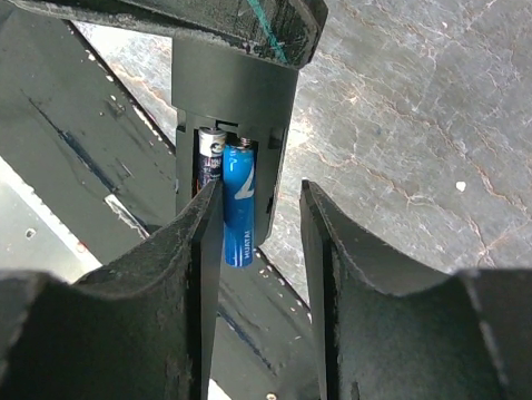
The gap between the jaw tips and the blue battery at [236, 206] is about 0.011 metres.
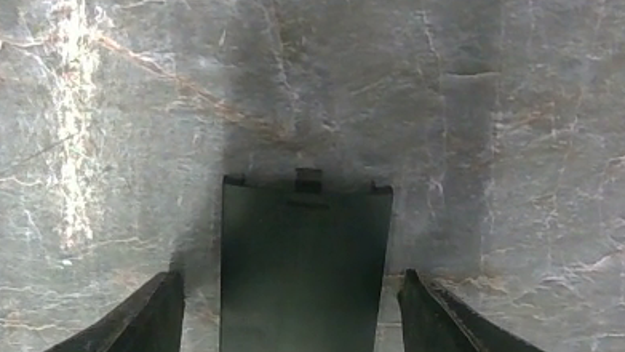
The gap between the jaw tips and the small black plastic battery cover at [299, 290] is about 0.004 metres.
